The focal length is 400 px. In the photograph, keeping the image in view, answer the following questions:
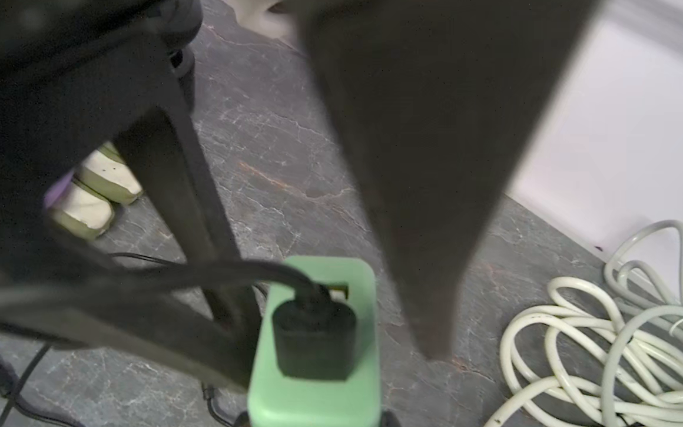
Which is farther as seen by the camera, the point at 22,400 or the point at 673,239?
the point at 673,239

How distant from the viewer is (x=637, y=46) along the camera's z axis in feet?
1.18

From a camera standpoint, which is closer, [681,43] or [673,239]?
[681,43]

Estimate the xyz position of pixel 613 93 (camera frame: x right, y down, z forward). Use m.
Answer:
(0.244, -0.102, 0.382)

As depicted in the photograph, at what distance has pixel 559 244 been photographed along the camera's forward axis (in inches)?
16.64

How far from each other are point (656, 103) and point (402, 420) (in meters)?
0.33

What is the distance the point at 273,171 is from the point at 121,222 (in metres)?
0.14

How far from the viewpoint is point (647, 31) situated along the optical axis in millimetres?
352

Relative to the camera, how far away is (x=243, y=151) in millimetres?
369

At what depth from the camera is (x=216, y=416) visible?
0.729ft

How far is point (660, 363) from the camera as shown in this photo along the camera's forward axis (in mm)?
348

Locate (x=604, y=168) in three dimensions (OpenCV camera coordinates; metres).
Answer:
(0.255, -0.041, 0.411)

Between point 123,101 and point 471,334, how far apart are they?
308mm

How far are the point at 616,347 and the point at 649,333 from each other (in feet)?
0.29

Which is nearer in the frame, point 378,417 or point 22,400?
point 378,417

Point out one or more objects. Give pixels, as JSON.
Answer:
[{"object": "black USB plug", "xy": [312, 338]}]

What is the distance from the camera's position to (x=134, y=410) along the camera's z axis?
21.5 cm

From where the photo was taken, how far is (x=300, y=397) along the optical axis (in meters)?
0.07
